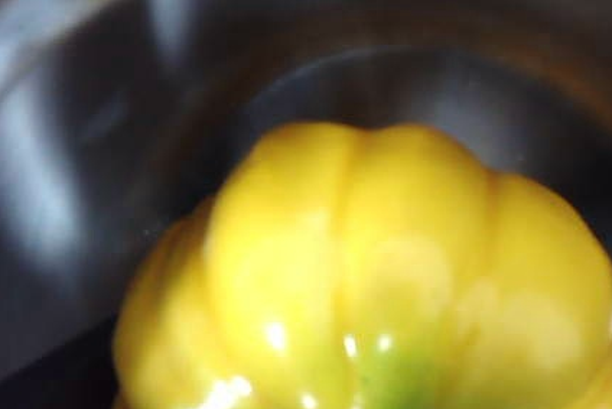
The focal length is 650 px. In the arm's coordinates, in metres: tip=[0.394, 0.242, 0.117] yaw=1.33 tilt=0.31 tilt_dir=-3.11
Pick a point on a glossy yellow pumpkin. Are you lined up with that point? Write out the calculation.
Glossy yellow pumpkin: pixel (387, 320)
Spot straight below the gripper: (382, 314)
Offset right in the picture: about 0.004 m
Offset up in the picture: about 0.016 m
Picture right, in the arm's axes = (cos(yaw), sin(yaw)) = (cos(1.33), sin(1.33)) = (0.238, 0.971)
Picture up, in the arm's axes = (-sin(yaw), cos(yaw)) = (-0.971, 0.238)
Move = offset right * picture right + offset up * picture up = 0.004 * (0.238, 0.971) + 0.016 * (-0.971, 0.238) = (-0.015, 0.008) m
Goal = tip + move = (0.394, 0.242) + (-0.015, 0.008) = (0.379, 0.250) m
Length of the move = sqrt((-0.015)^2 + 0.008^2) = 0.017 m
Lined up (within 0.02 m)? 0.017 < 0.02, so yes
